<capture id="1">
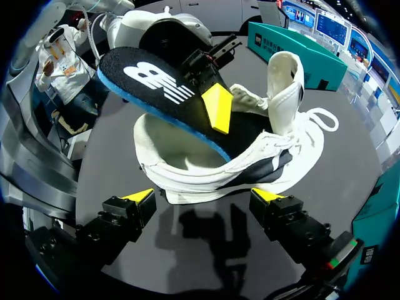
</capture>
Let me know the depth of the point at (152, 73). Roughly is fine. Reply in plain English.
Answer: That's 8 cm.
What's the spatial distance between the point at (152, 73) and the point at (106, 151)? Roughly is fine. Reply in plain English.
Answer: It's about 26 cm.
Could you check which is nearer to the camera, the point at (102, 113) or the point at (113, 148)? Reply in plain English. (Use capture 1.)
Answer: The closer one is the point at (113, 148).
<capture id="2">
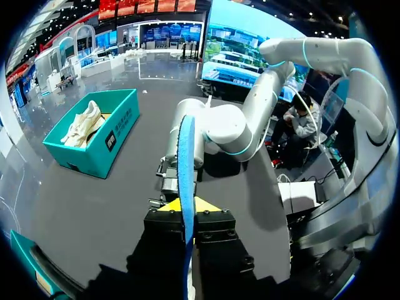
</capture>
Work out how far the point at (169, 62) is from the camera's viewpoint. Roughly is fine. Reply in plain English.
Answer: Roughly 418 cm.
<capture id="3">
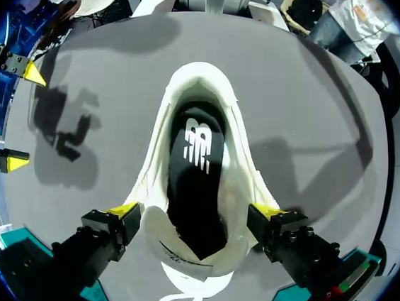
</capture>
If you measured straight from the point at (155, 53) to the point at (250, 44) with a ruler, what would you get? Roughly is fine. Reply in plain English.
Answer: My estimate is 18 cm.
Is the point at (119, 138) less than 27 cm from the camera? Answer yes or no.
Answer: Yes.
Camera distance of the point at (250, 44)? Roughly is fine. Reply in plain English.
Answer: About 23 cm.
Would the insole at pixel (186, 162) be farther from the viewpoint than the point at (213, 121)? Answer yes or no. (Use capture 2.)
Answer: No.
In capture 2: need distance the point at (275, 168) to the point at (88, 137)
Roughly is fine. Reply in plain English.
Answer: Somewhere around 183 cm.
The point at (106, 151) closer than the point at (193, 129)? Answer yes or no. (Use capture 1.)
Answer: No.
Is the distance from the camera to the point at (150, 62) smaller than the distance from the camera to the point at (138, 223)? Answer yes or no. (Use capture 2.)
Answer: No.
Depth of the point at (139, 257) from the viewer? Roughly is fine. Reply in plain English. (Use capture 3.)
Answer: 19 cm, roughly.
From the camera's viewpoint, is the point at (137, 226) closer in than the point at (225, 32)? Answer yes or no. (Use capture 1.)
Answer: Yes.
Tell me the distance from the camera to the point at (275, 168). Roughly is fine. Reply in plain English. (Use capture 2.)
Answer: Depth: 146 cm.
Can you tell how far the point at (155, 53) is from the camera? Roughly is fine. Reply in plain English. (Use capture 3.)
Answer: Approximately 22 cm.
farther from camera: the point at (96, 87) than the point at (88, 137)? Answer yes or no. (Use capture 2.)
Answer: Yes.
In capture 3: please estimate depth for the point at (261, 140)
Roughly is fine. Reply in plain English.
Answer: I'd say 21 cm.
